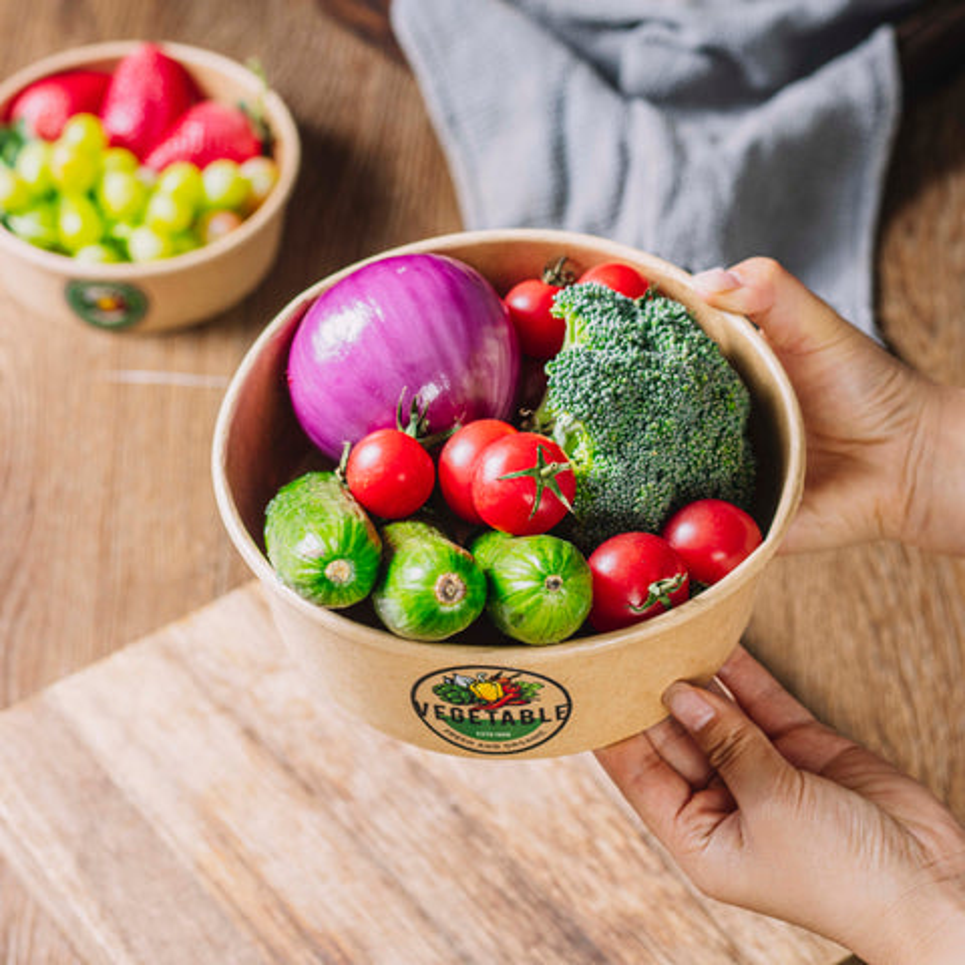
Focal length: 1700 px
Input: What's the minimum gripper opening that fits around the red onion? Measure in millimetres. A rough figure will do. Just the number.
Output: 66
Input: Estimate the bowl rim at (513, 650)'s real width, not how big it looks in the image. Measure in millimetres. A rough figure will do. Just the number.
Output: 159
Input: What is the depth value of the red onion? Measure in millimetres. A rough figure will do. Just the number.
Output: 485
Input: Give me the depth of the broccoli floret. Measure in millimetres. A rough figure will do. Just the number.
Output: 481
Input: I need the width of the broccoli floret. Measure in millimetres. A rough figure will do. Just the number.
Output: 67
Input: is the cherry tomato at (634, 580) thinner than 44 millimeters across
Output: Yep
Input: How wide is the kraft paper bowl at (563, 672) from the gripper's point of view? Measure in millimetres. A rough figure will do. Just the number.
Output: 154
